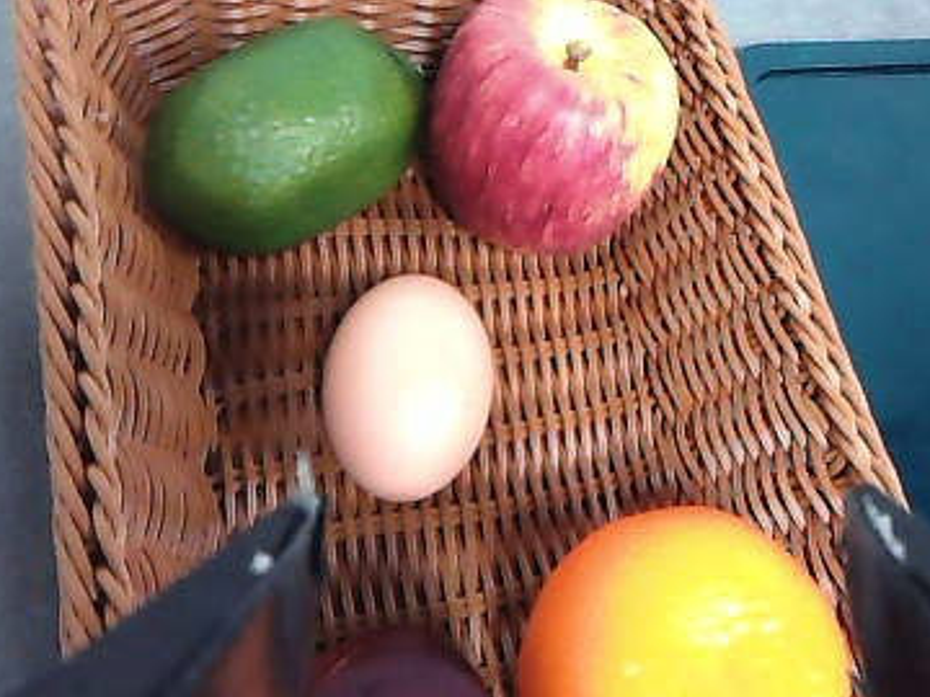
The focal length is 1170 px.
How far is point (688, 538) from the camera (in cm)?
27.8
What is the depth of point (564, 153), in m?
0.32
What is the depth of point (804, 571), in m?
0.28
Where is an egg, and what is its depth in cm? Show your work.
Pixel: (406, 385)
Endpoints: (410, 274), (410, 502)
Span in the image = 502 - 274 = 228 px
Physical span: about 6.0 cm
Depth = focal length * physical span / span in the image = 1170 * 6.0 / 228 = 30.8 cm
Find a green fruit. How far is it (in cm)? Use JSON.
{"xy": [285, 130], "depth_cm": 30.2}
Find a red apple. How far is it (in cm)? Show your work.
Pixel: (554, 114)
Endpoints: (497, 244), (602, 0)
Span in the image = sqrt((602 - 497)^2 + (244 - 0)^2) = 266 px
Physical span: about 7.7 cm
Depth = focal length * physical span / span in the image = 1170 * 7.7 / 266 = 33.9 cm
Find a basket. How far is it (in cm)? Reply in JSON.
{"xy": [99, 295], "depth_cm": 26.9}
